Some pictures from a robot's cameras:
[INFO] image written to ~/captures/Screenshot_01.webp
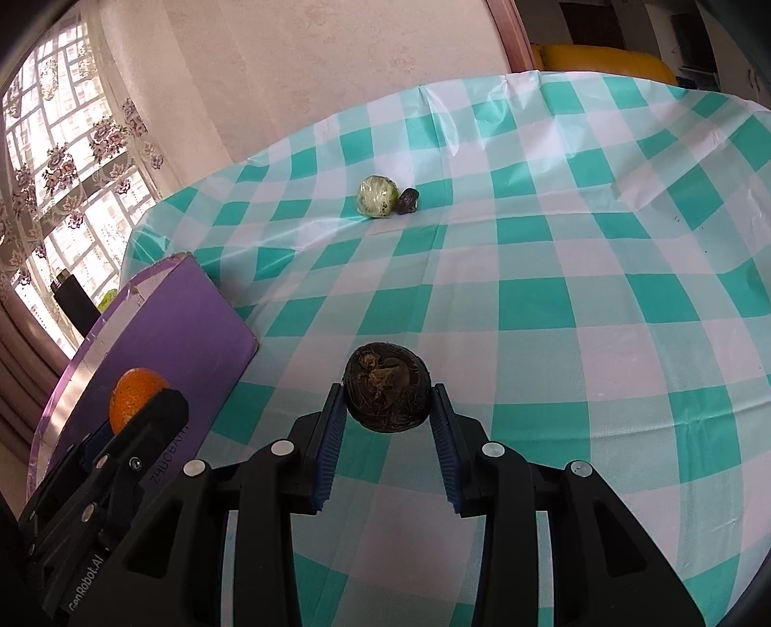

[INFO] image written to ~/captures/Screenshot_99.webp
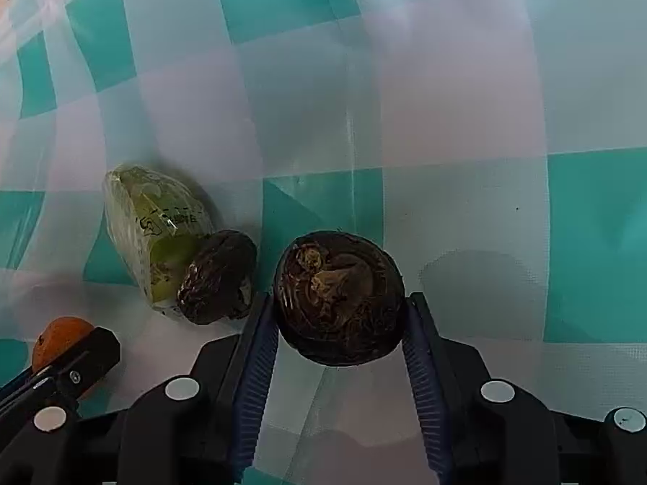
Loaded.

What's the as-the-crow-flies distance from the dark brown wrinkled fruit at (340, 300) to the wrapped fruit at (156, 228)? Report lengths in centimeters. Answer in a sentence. Between the dark brown wrinkled fruit at (340, 300) and the wrapped fruit at (156, 228), the distance is 8.6 cm.
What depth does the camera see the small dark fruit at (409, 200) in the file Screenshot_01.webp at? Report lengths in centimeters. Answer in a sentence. In camera coordinates, the small dark fruit at (409, 200) in the file Screenshot_01.webp has a depth of 37.2 cm.
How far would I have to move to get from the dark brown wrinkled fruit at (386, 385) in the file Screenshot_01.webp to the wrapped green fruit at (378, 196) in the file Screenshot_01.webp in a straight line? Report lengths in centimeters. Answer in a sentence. The distance separating the dark brown wrinkled fruit at (386, 385) in the file Screenshot_01.webp and the wrapped green fruit at (378, 196) in the file Screenshot_01.webp is roughly 33.7 cm.
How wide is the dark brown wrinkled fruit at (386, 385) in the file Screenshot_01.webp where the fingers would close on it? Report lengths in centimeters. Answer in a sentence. Side to side, the width of the dark brown wrinkled fruit at (386, 385) in the file Screenshot_01.webp is about 3.5 cm.
